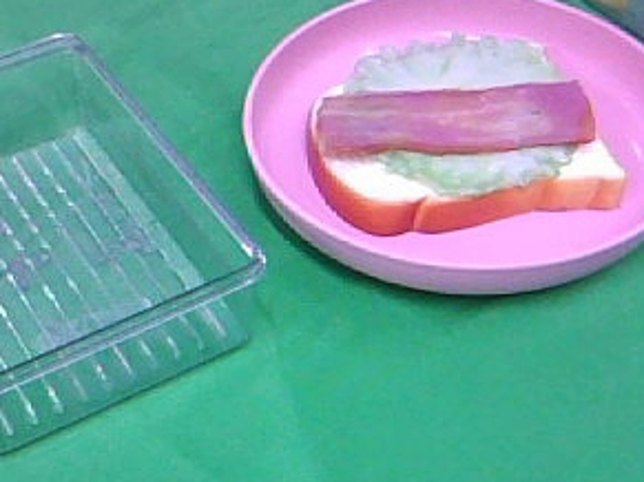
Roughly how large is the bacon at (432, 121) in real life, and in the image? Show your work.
Physical span ≈ 12.7 cm
Opposite edges: (317, 128), (591, 113)
Span in the image = sqrt((591 - 317)^2 + (128 - 113)^2) = 274 px
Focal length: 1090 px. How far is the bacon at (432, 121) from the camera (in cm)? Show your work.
Distance from the camera = focal length * physical span / span in the image = 1090 * 12.7 / 274 = 50.5 cm
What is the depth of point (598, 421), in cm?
43.7
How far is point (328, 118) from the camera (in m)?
0.522
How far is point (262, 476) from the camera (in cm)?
42.5
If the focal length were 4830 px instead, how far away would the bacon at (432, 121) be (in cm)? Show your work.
Distance from the camera = focal length * physical span / span in the image = 4830 * 12.7 / 274 = 223.9 cm
